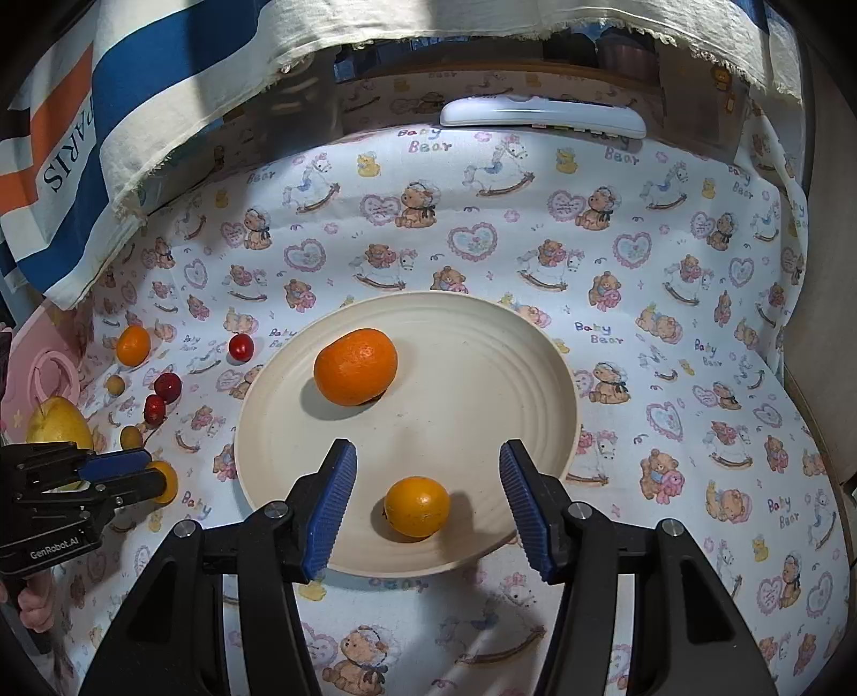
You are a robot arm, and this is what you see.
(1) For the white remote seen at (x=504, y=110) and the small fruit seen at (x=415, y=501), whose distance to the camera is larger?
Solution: the white remote
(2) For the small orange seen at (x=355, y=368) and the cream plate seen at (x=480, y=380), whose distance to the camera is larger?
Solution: the cream plate
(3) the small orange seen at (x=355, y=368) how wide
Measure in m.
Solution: approx. 0.049 metres
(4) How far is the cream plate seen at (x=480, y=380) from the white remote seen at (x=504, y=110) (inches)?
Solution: approx. 6.9 inches
